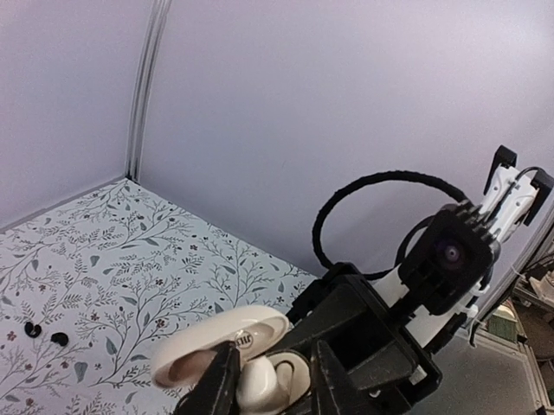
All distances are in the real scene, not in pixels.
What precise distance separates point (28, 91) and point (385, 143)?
0.712 metres

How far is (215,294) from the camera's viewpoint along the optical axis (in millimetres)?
510

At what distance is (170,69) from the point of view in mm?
666

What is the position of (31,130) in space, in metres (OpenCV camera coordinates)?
(-0.489, -0.146, 0.444)

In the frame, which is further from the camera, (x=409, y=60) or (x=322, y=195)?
(x=322, y=195)

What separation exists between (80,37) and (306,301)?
64.6 cm

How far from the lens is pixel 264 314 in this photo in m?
0.097

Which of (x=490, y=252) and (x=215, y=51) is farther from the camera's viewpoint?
(x=215, y=51)

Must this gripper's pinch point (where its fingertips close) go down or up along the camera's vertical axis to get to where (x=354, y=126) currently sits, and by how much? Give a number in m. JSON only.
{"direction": "up", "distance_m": 0.205}

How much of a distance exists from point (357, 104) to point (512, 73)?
1.084 ft

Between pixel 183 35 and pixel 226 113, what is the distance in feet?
0.775

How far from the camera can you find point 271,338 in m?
0.100

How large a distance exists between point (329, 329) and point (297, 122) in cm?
52.5

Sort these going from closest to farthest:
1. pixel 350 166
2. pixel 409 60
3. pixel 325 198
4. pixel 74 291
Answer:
pixel 74 291 < pixel 409 60 < pixel 350 166 < pixel 325 198

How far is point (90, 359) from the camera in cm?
31.7

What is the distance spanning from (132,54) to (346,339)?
2.489 ft

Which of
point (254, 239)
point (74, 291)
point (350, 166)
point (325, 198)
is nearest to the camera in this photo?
point (74, 291)

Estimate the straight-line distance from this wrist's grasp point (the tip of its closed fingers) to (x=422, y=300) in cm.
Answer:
7.9

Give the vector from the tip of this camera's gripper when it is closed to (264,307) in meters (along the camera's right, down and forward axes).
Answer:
(-0.004, -0.015, 0.007)

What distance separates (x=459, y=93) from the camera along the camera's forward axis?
0.461 m

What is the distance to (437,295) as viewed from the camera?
4.76 inches

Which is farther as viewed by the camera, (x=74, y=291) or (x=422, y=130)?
(x=422, y=130)

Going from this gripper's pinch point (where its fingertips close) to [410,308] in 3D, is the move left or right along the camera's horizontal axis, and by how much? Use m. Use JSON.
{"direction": "right", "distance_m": 0.074}

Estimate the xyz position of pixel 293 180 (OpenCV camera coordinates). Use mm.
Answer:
(41, -51, 650)

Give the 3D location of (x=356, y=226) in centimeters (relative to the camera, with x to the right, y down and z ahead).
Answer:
(17.9, 4.9, 62.9)

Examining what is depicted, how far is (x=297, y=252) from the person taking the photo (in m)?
0.705

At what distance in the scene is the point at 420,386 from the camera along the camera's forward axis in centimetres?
13.1
